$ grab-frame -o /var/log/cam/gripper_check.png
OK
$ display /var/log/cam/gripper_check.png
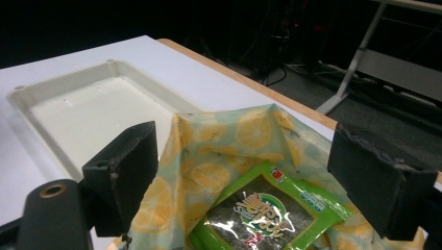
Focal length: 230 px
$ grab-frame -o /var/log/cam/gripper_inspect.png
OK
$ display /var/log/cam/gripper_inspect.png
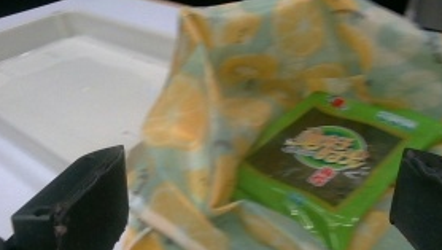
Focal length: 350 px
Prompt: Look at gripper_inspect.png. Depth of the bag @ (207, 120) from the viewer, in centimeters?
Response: Approx. 18.4 centimeters

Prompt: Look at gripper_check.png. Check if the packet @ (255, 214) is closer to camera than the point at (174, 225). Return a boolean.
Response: False

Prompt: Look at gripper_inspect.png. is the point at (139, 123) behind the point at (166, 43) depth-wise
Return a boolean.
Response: False

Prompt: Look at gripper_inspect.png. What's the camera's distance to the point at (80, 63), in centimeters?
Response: Approx. 45.2 centimeters

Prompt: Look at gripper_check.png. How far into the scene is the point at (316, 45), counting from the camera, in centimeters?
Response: Approx. 181.0 centimeters

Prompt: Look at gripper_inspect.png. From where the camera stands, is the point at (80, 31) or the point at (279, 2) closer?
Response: The point at (279, 2)

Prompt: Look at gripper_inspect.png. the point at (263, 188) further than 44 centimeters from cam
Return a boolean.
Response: False

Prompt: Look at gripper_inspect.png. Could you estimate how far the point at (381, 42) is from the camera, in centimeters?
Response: Approx. 24.9 centimeters

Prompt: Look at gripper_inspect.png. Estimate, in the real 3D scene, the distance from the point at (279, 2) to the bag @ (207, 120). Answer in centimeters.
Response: Approx. 12.0 centimeters

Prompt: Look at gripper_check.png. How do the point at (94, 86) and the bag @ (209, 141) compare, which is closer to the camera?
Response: The bag @ (209, 141)

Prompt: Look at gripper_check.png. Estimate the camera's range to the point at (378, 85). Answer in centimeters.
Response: Approx. 171.9 centimeters

